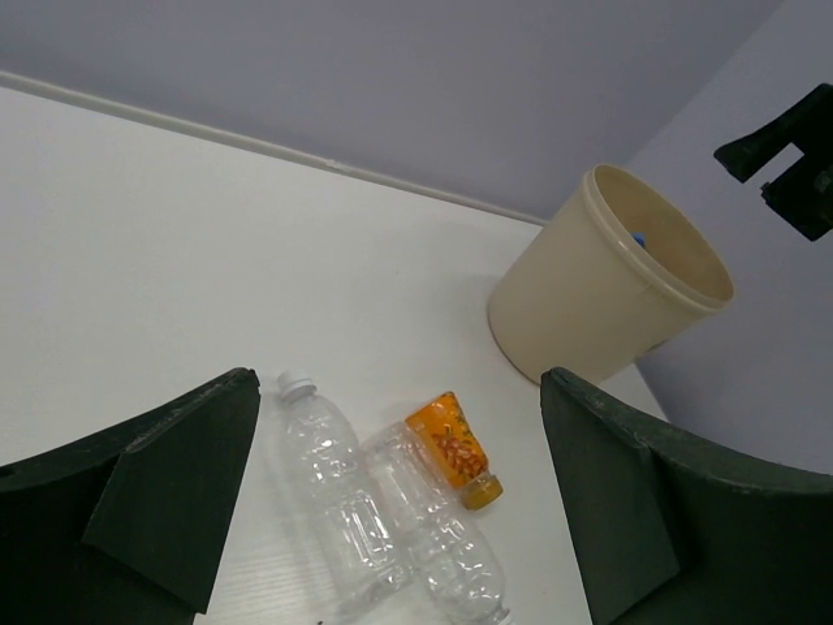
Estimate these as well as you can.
For a product photo, which of the orange bottle seen at (x=440, y=423) or the tan bin seen at (x=588, y=300) would fit in the smaller light tent?
Answer:
The orange bottle.
Compared with panning left, does panning the camera right carry more or less chance of the tan bin seen at (x=588, y=300) blocking the middle of the view?
Answer:
More.
Would a photo of the tan bin seen at (x=588, y=300) taken from the same distance as one of the orange bottle seen at (x=440, y=423) show it larger?
Answer:
Yes.
Which side of the photo is the tan bin seen at (x=588, y=300) not on, right or left?
Answer:
Left.
